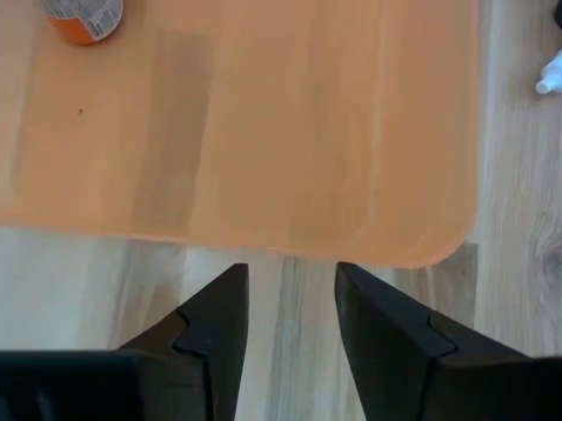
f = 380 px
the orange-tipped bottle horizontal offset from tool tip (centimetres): left by 8.5
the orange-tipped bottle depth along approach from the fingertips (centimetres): 8.4
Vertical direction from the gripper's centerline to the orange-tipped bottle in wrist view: up
